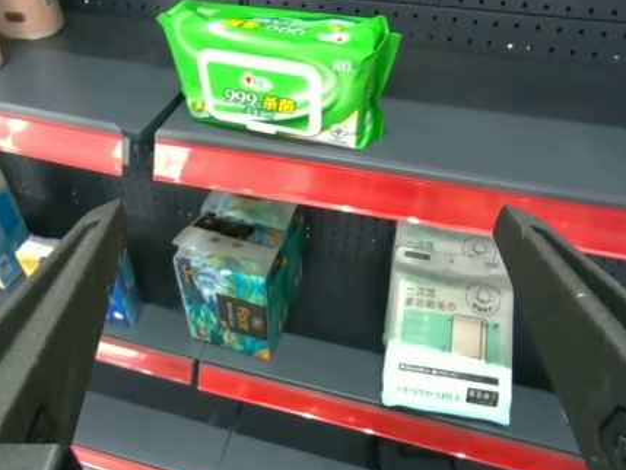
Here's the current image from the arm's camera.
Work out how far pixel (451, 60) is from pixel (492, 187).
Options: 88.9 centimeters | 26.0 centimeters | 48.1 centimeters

26.0 centimeters

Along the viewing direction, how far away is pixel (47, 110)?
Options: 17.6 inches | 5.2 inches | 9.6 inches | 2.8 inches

17.6 inches

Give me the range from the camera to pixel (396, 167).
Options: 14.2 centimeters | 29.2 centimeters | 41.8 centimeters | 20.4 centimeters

41.8 centimeters

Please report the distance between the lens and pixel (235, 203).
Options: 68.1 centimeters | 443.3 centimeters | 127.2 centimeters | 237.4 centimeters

68.1 centimeters

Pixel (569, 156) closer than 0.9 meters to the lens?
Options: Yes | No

Yes

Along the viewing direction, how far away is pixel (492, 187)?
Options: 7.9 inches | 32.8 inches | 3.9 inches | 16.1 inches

16.1 inches

